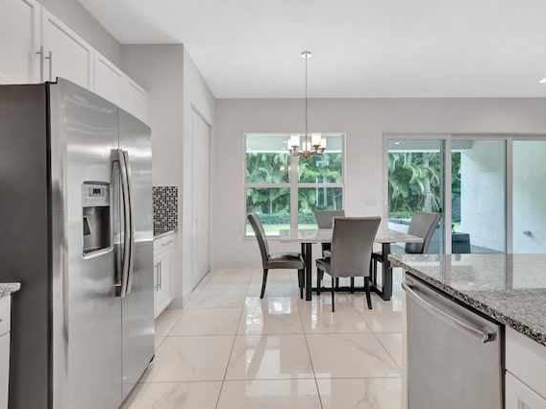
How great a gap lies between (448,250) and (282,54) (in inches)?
164

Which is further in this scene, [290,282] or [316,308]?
[290,282]

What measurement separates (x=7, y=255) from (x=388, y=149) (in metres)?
5.12

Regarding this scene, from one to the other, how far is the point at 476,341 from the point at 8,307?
5.28ft

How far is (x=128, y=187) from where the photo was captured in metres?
1.62

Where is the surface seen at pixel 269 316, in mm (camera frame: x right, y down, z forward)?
(-34, 1117, 2997)

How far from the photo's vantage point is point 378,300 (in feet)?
11.5

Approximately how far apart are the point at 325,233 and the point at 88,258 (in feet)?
9.08

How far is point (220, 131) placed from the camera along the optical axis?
16.6 ft

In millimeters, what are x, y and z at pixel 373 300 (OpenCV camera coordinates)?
(1169, 1112, 3487)

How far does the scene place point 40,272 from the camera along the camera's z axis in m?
1.20

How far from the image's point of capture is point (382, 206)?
5098mm

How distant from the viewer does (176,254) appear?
3.20 metres

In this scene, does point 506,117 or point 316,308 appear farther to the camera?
point 506,117

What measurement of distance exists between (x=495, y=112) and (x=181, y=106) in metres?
5.06

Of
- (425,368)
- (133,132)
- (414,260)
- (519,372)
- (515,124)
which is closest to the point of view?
(519,372)

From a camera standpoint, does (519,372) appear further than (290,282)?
No

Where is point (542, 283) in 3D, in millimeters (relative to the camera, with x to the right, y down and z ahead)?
(922, 271, 1021)

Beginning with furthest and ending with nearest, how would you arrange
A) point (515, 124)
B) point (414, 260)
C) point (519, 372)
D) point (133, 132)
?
point (515, 124)
point (133, 132)
point (414, 260)
point (519, 372)

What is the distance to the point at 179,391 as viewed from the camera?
1.86 m

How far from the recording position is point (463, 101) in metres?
5.02

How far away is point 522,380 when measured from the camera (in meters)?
0.73

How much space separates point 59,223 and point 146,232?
782 millimetres
